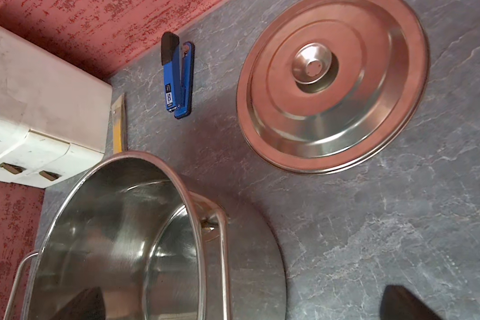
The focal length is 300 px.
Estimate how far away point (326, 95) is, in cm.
38.2
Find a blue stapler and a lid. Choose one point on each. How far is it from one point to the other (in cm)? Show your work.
Blue stapler: pixel (177, 53), depth ~ 55.6 cm
Lid: pixel (336, 68), depth ~ 38.3 cm
Difference across the image ~ 24.8 cm
Depth difference = 55.6 - 38.3 = 17.3 cm
Total distance = sqrt(difference across the image**2 + depth difference**2) = sqrt(24.8**2 + 17.3**2) = 30.2 cm
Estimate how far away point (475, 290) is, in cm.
26.2
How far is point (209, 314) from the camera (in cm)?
22.0
